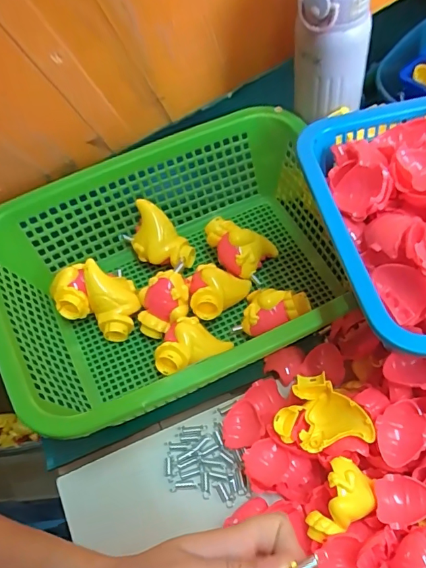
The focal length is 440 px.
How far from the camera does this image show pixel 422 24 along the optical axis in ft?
1.953

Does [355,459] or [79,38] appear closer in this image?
[355,459]

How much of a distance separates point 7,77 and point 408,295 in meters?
0.394

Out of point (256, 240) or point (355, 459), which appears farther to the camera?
point (256, 240)

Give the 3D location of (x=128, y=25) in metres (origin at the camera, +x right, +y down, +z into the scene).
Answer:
(-0.070, -0.218, 0.477)

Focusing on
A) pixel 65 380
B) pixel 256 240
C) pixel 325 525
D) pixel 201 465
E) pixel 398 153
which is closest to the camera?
pixel 325 525

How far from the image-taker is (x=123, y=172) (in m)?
0.502

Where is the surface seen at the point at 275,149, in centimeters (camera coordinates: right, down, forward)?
(7.2, -13.5, 52.3)

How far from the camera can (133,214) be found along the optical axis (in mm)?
527

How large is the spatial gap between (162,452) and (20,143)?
0.347m

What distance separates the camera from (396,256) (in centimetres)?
30.8

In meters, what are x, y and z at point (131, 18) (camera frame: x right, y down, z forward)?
(-0.066, -0.220, 0.469)

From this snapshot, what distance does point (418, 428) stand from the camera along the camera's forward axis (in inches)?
12.21

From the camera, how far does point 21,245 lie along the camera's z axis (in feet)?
1.626

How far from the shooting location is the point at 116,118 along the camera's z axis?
0.534m

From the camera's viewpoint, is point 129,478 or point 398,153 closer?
point 398,153

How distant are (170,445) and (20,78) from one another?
1.153ft

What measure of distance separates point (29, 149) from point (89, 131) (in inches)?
2.57

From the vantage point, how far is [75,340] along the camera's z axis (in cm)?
48.1

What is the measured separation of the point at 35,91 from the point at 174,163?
0.134 m

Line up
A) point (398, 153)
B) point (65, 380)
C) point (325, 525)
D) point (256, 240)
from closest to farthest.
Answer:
1. point (325, 525)
2. point (398, 153)
3. point (65, 380)
4. point (256, 240)

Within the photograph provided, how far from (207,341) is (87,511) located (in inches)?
7.33

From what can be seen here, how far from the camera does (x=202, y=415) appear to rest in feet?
1.345
